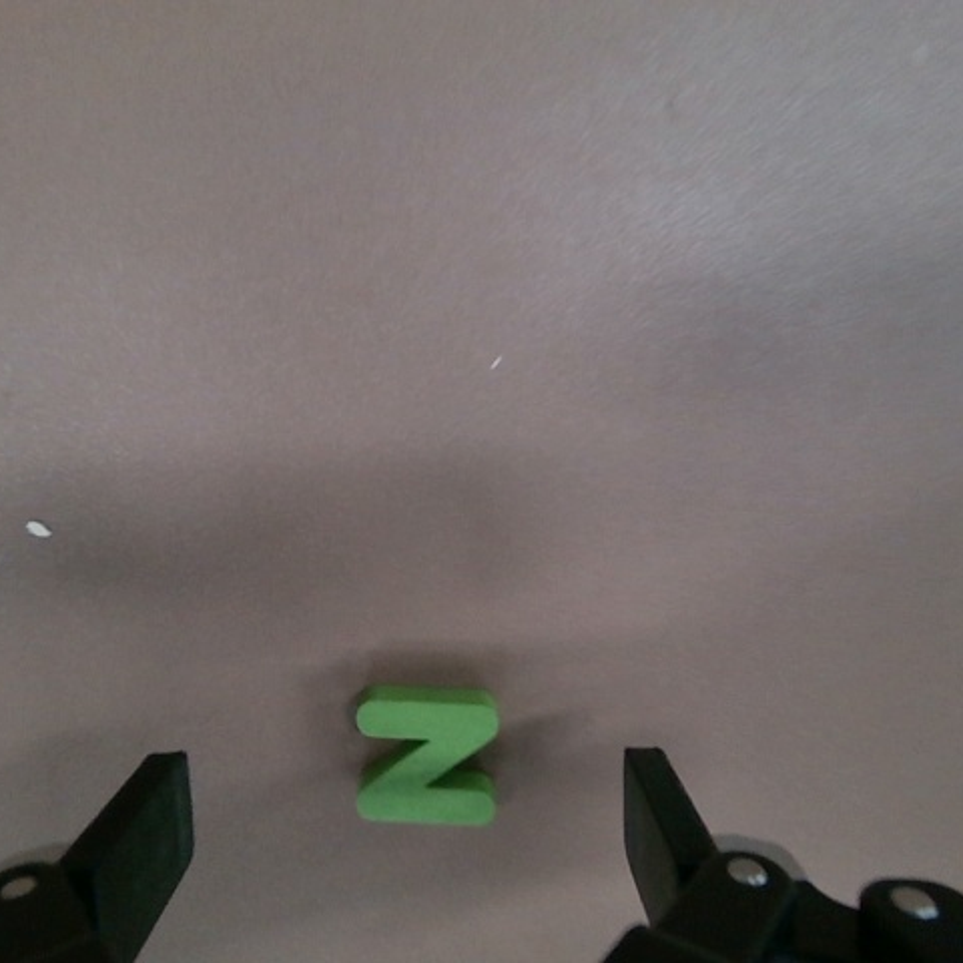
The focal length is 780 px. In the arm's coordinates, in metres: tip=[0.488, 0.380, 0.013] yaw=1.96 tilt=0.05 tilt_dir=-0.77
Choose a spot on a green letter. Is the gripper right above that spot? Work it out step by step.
Green letter: at (424, 755)
Spot straight below the gripper: (412, 740)
Offset right in the picture ≈ 0.003 m
Offset up in the picture ≈ -0.004 m
Picture right, in the arm's axes = (cos(yaw), sin(yaw)) = (cos(1.96), sin(1.96)) = (-0.379, 0.925)
Picture up, in the arm's axes = (-sin(yaw), cos(yaw)) = (-0.925, -0.379)
Move = offset right × picture right + offset up × picture up = 0.003 × (-0.379, 0.925) + (-0.004) × (-0.925, -0.379) = (0.003, 0.004) m
Target = tip + move = (0.488, 0.380) + (0.003, 0.004) = (0.491, 0.384) m
Distance to move = √(0.003² + 0.004²) = 0.005 m
Lined up (within 0.02 m)? 0.005 < 0.02, so yes
